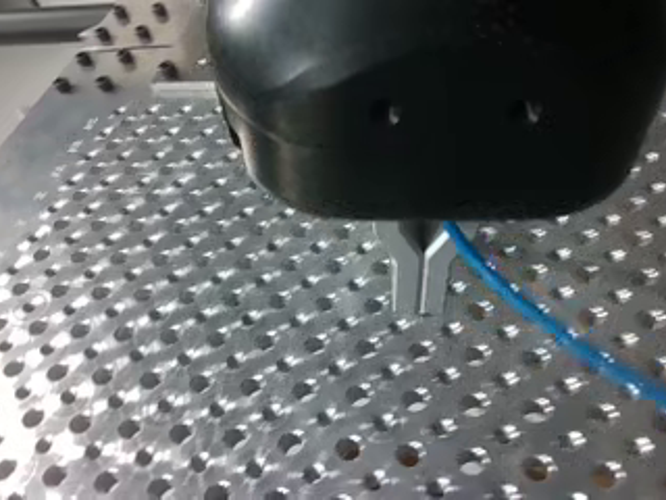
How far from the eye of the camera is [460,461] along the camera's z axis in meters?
0.199

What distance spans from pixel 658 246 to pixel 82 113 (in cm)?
31.7

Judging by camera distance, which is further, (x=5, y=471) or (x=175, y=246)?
(x=175, y=246)

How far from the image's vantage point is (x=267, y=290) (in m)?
0.263

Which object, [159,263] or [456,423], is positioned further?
[159,263]

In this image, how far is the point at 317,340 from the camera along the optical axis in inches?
9.56

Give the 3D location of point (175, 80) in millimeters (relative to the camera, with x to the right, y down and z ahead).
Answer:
(-91, -99, 381)

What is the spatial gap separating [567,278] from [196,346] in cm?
14.7

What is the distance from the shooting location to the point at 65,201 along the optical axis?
33.0 centimetres

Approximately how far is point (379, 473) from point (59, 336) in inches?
5.81

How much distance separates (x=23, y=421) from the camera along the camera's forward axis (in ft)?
0.791

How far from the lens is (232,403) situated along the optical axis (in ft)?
0.756

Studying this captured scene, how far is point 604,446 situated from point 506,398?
0.033 m

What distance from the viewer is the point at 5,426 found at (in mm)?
241

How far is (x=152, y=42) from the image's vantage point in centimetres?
42.7

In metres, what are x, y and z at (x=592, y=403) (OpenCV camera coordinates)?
(0.085, 0.051, 0.203)

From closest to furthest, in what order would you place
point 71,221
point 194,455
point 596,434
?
point 596,434, point 194,455, point 71,221

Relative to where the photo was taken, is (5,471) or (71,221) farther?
(71,221)

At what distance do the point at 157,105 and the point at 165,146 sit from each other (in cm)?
4.3

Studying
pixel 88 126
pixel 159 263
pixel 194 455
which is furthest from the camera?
pixel 88 126

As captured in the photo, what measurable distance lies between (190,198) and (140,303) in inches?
2.55

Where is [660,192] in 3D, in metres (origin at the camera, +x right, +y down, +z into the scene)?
(0.138, -0.024, 0.261)

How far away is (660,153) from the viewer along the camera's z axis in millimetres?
277
